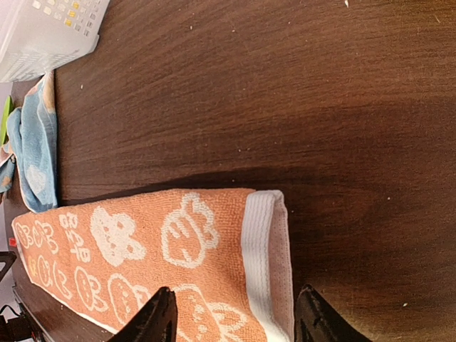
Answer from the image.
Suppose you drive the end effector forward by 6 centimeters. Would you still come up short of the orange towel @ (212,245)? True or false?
false
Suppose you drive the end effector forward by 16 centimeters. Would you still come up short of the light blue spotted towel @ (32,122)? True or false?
true
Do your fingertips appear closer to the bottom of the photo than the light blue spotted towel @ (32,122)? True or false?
true
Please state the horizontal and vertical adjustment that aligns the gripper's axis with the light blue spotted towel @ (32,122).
left: 0.312 meters and up: 0.040 meters
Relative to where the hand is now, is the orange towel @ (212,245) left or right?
left
